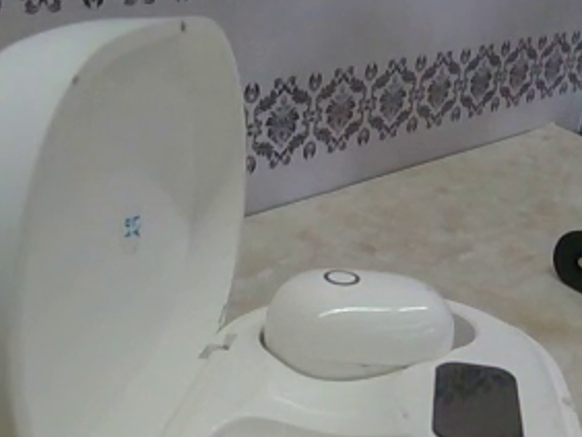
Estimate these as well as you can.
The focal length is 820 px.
Depth-wise, of the point at (166, 225) and the open charging case at (62, 266), the nearer is the open charging case at (62, 266).
Out of the point at (539, 203) and the point at (5, 17), closest to the camera is the point at (5, 17).
From the lens, the point at (155, 291) is about 88 mm away.
